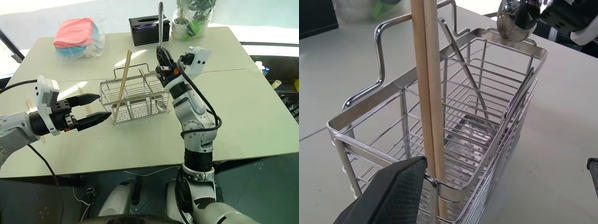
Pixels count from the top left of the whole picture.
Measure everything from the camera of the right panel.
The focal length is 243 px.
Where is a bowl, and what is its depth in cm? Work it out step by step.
Location: (513, 20)
Opposite edges: (496, 21), (537, 21)
Size in pixels = 537 − 496 = 41 px
Physical size ≈ 3.6 cm
Distance from the camera = focal length × physical size / size in pixels = 243 × 3.6 / 41 = 21.3 cm
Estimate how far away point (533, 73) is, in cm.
18.2
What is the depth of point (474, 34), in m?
0.241
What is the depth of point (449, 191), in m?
0.109
